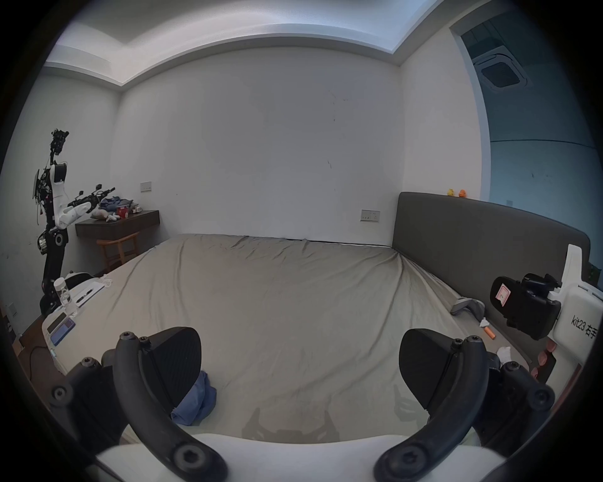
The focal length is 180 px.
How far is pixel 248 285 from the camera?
0.77 m

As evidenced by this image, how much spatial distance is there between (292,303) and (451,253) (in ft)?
2.92

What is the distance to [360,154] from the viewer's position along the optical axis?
131.3 cm

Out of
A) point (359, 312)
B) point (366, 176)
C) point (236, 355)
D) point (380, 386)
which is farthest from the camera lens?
point (366, 176)

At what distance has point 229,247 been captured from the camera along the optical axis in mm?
1198

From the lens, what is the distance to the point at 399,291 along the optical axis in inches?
30.24

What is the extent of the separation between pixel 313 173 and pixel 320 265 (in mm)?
762

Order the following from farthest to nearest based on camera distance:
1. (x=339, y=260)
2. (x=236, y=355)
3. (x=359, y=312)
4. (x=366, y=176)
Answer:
(x=366, y=176)
(x=339, y=260)
(x=359, y=312)
(x=236, y=355)

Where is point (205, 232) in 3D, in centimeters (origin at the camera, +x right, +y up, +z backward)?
(-88.0, 9.0, -147.7)

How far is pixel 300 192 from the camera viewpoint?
140.5 cm

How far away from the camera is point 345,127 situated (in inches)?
48.99

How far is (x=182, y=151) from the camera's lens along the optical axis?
124.4cm

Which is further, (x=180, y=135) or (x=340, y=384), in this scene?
(x=180, y=135)

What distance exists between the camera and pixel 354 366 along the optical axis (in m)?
0.40

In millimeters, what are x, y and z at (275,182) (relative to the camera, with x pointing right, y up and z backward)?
(-214, 478, -1376)

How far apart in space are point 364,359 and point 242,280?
624mm

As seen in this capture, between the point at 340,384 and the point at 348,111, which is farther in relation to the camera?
the point at 348,111

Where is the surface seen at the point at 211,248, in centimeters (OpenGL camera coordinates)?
(-64.2, -4.4, -117.3)

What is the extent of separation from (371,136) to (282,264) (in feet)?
4.12

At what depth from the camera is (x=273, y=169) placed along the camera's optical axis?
1.34 m

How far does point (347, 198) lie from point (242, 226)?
0.92 m

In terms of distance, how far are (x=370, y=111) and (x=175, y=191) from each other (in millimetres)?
1877

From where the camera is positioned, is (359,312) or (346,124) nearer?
(359,312)
